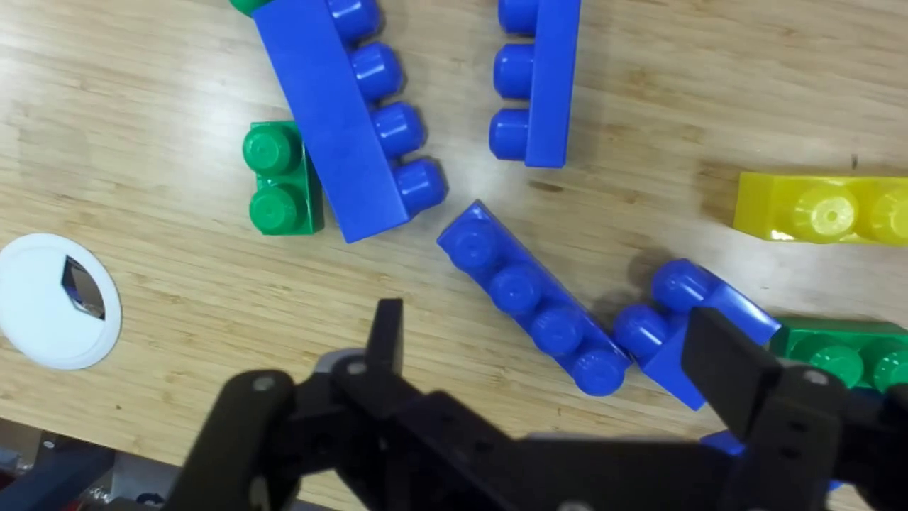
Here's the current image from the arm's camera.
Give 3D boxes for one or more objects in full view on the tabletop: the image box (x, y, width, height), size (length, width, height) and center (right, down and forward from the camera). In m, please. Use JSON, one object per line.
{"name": "blue toy block", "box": [437, 201, 195, 195], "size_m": [0.119, 0.031, 0.040], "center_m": [0.044, 0.023, 0.282]}
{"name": "green toy block", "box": [243, 121, 81, 115], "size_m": [0.059, 0.034, 0.039], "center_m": [-0.093, -0.041, 0.286]}

